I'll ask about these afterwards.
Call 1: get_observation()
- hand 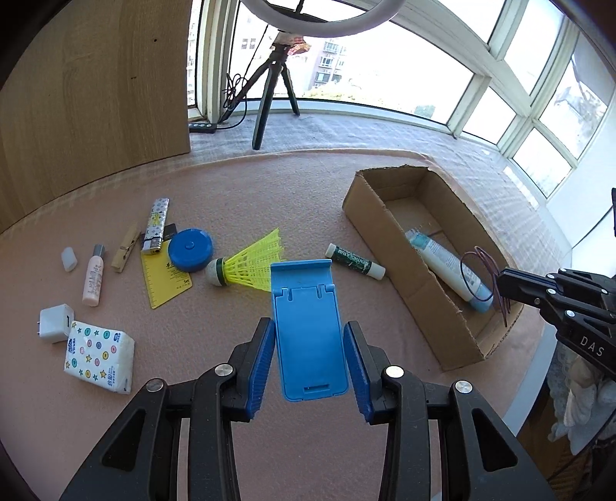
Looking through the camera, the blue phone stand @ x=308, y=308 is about 5.0 in away.
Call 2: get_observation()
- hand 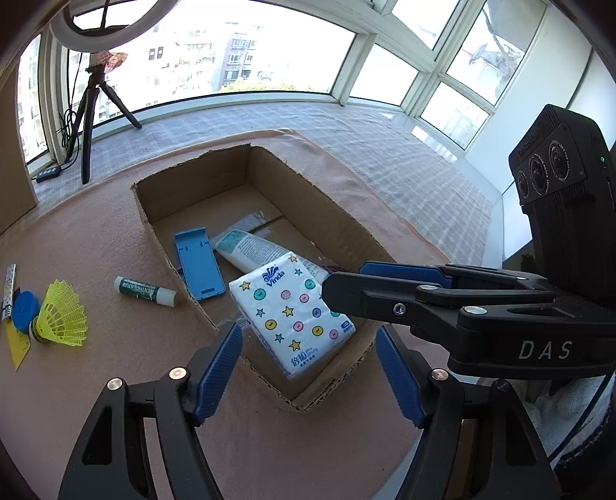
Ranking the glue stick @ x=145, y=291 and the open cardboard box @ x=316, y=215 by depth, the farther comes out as the open cardboard box.
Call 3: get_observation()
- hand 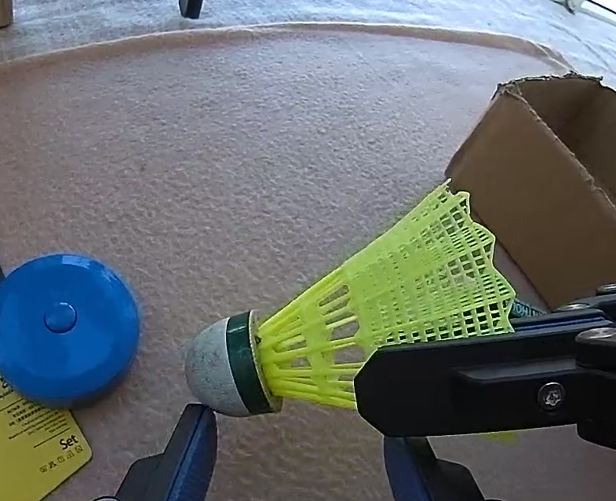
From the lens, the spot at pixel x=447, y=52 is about 14.2 in away.
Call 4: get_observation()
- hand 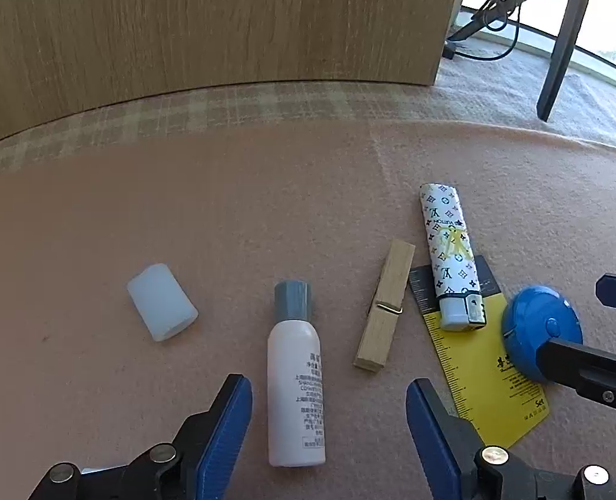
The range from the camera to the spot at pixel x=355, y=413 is 5.3 in.
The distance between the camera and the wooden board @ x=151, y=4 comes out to 7.1 in.
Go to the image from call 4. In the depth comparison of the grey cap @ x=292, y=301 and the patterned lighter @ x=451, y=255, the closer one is the grey cap.
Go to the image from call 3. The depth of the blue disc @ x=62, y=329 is 5.0 in.
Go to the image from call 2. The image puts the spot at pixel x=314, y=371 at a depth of 8.0 in.
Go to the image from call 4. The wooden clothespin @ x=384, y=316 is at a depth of 5.7 in.
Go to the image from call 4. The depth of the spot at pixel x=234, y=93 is 9.3 in.
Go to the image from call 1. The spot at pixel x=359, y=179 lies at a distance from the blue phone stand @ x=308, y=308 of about 7.5 in.
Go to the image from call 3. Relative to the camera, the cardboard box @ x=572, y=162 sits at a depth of 7.3 in.
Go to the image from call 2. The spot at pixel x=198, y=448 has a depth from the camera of 1.7 in.
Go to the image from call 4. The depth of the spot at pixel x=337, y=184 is 7.7 in.
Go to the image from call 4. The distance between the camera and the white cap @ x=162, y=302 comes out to 5.6 in.
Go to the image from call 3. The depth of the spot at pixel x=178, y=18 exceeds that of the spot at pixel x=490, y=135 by 2.2 in.
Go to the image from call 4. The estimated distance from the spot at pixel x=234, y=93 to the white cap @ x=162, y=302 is 6.4 in.
